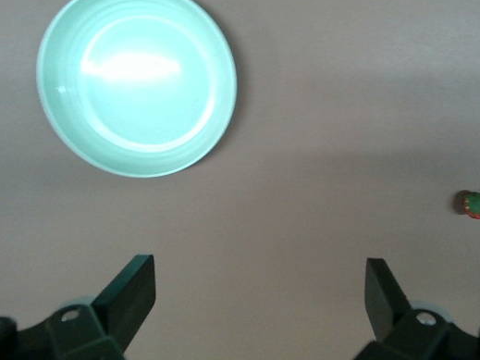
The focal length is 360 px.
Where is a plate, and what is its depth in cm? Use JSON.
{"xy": [137, 80], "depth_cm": 38.5}
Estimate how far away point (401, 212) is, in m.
0.438
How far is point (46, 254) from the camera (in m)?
0.421
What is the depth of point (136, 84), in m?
0.386
